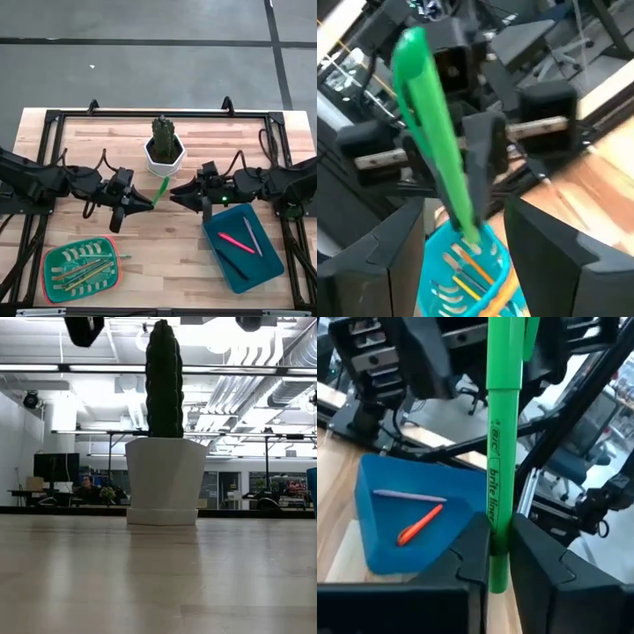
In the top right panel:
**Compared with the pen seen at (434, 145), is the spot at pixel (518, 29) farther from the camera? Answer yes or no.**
Yes.

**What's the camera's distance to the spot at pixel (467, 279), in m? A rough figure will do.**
0.55 m.

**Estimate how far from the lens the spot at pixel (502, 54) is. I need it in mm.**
1096 mm.

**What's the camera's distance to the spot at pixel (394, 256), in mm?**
59 mm.

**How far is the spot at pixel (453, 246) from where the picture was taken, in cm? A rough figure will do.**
59 cm.

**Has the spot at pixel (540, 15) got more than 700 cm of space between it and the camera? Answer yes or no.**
No.

